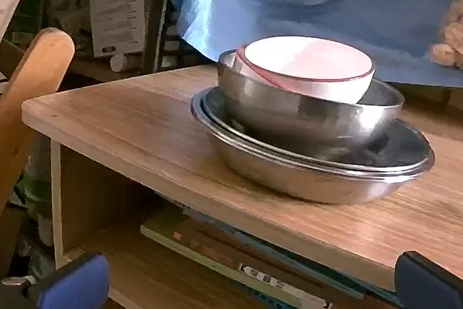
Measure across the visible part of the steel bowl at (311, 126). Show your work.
True span ~ 10.3 cm
Opposite edges: (224, 93), (387, 127)
Span in pixels = sqrt((387 - 224)**2 + (127 - 93)**2) = 167 px
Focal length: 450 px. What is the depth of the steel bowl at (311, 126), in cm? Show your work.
Distance from the camera = focal length * true span / span in pixels = 450 * 10.3 / 167 = 27.8 cm
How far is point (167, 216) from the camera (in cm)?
39.8
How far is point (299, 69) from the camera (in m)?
0.274
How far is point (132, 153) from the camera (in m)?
0.274
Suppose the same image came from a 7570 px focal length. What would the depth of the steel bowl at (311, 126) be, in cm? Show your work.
Distance from the camera = focal length * true span / span in pixels = 7570 * 10.3 / 167 = 466.9 cm
